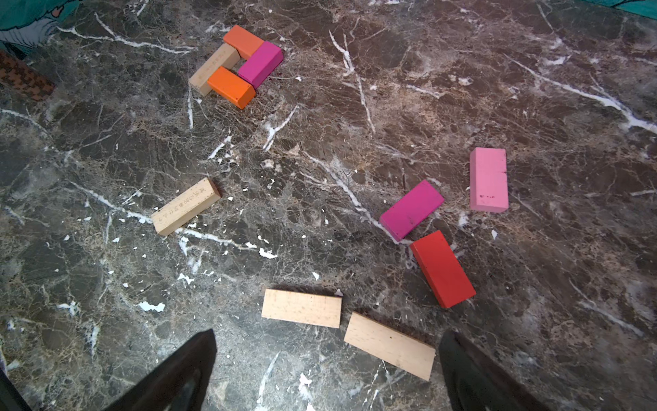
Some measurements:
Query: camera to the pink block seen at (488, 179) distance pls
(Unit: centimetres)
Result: That's 23.0 centimetres.
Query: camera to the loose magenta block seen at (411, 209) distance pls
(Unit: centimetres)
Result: That's 23.1 centimetres.
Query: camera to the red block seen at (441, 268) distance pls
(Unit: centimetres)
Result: That's 21.3 centimetres.
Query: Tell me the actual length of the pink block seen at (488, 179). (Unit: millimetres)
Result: Approximately 63 millimetres.
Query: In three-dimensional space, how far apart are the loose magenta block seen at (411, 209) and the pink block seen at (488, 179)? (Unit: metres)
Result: They're about 0.082 metres apart.
